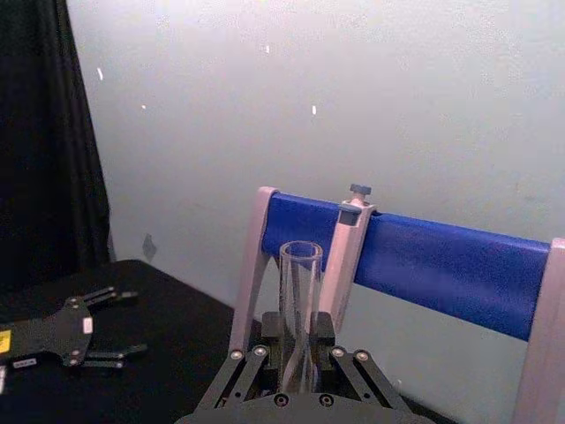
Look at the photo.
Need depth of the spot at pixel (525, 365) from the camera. 22.9 centimeters.
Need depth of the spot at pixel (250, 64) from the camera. 51.2 centimeters.
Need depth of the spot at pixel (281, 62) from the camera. 47.5 centimeters.
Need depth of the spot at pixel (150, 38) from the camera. 65.9 centimeters.
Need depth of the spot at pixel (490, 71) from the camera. 32.0 centimeters.
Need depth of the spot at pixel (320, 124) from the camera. 45.5 centimeters.
